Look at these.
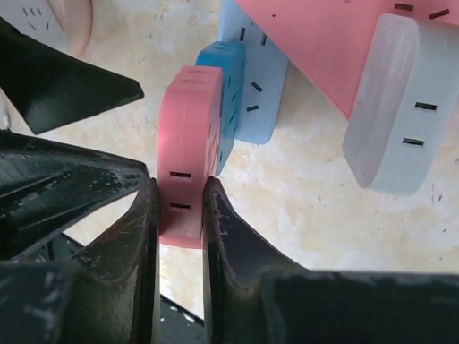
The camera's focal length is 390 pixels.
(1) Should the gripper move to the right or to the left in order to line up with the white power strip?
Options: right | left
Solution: right
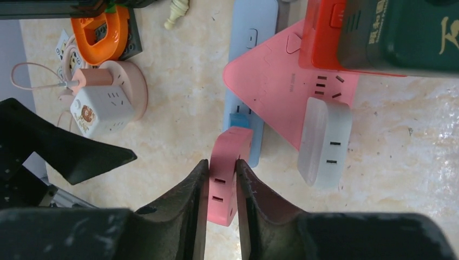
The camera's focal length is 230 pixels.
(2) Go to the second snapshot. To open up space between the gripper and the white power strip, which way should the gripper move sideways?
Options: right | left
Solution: left
